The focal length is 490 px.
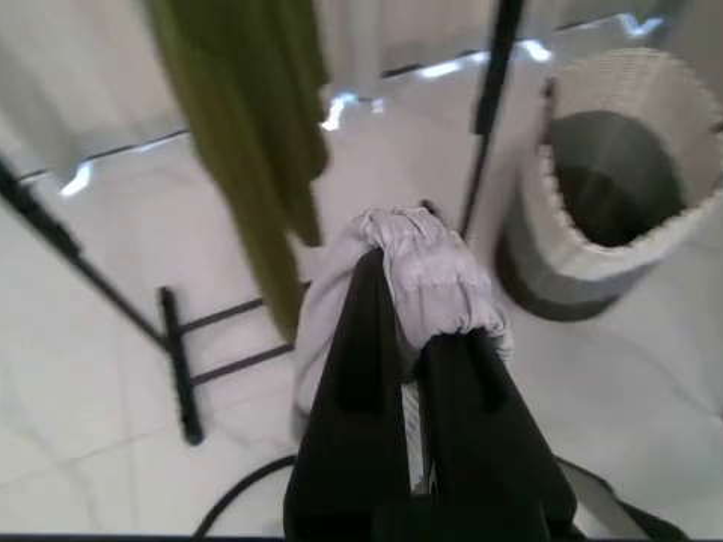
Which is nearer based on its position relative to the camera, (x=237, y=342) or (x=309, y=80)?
(x=309, y=80)

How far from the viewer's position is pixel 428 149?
1.463 m

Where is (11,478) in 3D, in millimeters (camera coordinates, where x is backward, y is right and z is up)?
(-1020, -747, -442)

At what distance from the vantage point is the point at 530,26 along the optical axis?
1.614 metres

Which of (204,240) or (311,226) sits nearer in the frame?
(311,226)

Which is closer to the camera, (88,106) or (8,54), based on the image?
(8,54)

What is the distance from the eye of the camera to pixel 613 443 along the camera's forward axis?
1024mm

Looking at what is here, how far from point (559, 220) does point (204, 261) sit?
894mm

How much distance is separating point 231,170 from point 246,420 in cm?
71.3

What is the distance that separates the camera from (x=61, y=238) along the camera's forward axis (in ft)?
2.388

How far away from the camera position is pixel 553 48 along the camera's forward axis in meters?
1.675

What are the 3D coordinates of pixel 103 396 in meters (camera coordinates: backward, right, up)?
(-1.110, -0.594, -0.290)

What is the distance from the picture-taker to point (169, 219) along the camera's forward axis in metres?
1.365

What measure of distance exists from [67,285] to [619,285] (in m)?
1.314

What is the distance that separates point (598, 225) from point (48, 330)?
4.602ft

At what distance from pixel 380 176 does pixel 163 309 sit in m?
0.689

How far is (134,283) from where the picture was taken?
49.79 inches

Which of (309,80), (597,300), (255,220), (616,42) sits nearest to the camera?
(255,220)

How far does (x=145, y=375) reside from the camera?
1133mm

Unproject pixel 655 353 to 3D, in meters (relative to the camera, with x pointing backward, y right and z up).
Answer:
(-1.118, 0.672, -0.188)

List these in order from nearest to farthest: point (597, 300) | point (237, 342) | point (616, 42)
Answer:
point (597, 300) → point (237, 342) → point (616, 42)

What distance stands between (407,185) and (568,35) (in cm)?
89.0

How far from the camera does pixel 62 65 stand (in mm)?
1225
